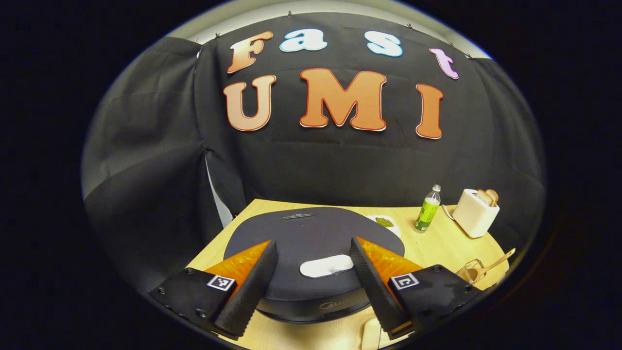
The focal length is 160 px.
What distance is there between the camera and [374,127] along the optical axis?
1.908ft

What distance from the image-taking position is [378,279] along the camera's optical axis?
7.2 centimetres

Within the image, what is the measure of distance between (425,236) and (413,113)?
0.580 m

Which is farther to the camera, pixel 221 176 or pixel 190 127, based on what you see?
pixel 221 176

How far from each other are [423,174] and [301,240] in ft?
2.389

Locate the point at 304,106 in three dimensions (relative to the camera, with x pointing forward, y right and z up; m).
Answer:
(0.594, -0.028, 0.337)

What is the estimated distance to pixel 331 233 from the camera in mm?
184

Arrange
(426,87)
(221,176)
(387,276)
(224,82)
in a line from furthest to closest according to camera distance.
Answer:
(221,176), (224,82), (426,87), (387,276)

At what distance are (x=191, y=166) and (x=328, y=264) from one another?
0.913 meters

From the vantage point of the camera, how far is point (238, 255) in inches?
4.10

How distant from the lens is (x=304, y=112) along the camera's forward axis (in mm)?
606

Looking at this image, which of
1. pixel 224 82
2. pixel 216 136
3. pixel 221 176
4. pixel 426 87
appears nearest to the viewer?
pixel 426 87

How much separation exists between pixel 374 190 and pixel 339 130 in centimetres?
35.3

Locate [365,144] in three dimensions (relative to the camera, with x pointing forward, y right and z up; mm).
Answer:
(618, 228, 159)

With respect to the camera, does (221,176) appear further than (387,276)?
Yes

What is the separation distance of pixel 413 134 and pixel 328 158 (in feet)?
1.361

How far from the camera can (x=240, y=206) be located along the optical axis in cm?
101.4

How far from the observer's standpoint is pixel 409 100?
50.5 cm

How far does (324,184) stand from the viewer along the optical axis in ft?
2.379

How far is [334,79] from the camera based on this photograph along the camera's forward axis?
0.523 meters

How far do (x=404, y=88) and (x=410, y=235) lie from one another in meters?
0.690

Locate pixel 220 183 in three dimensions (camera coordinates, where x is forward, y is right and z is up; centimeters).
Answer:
(90.5, -60.4, -5.1)

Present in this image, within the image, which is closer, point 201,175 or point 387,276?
point 387,276
